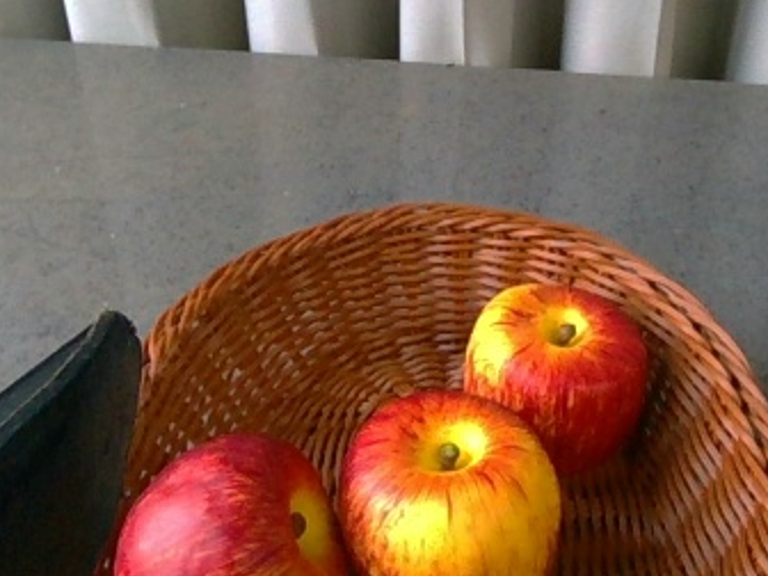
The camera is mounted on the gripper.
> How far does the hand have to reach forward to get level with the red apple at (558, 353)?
17.8 centimetres
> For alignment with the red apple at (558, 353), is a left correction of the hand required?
no
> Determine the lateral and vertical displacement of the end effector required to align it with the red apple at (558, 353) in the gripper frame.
right 4.4 centimetres, then down 16.2 centimetres
